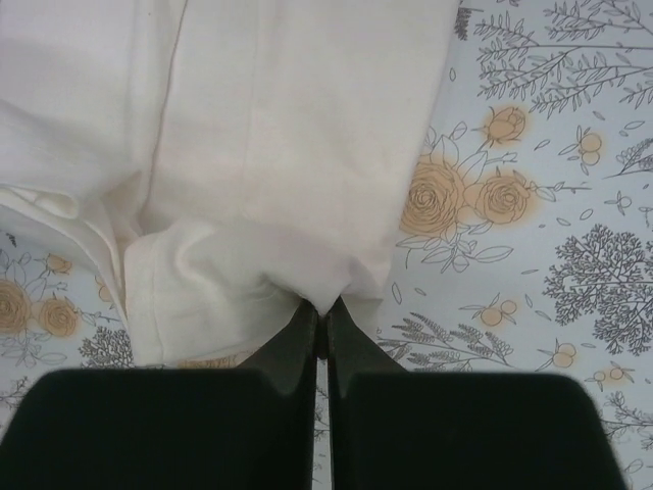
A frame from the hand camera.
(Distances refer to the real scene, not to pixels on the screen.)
The segment joining the point at x=57, y=394 and the point at x=351, y=210 has a length of 19.3 cm.
The point at x=145, y=301 appears at a camera distance of 16.2 cm.
The point at x=351, y=210 is at a depth of 21.9 cm.
The point at x=427, y=71 sits 20.8 cm from the camera.
Of the point at x=182, y=19 and the point at x=57, y=394, the shallower in depth is the point at x=57, y=394.
The point at x=102, y=88 appears at a camera distance of 22.8 cm.
distance from the point at x=145, y=301 to the point at x=427, y=71 is roughly 17.6 cm
